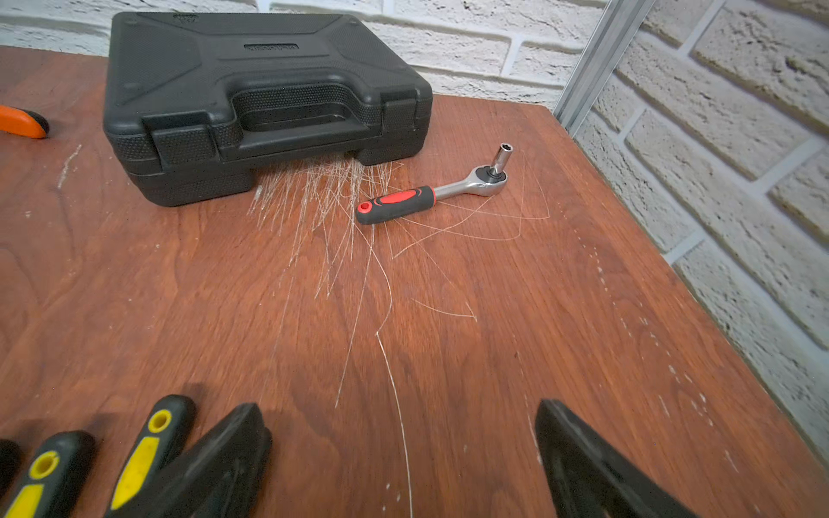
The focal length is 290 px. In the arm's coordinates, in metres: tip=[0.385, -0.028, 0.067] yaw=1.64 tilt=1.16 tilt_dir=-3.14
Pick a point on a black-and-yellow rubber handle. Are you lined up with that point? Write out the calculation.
Black-and-yellow rubber handle: at (168, 425)
Where the gripper would land if lowered vertically: (389, 450)
Gap right in the image ≈ -0.095 m
Gap up in the image ≈ 0.005 m
Image right, in the arm's axes = (cos(yaw), sin(yaw)) = (cos(1.64), sin(1.64)) = (-0.069, 0.998)
Image up, in the arm's axes = (-sin(yaw), cos(yaw)) = (-0.998, -0.069)
Move = gap right · image right + gap up · image up = -0.095 · (-0.069, 0.998) + 0.005 · (-0.998, -0.069) = (0.002, -0.095) m
Target = tip + move = (0.385, -0.028) + (0.002, -0.095) = (0.387, -0.123) m
Length of the move = √(0.002² + (-0.095)²) = 0.095 m
Lined up (within 0.02 m)? 0.095 ≥ 0.02, so no
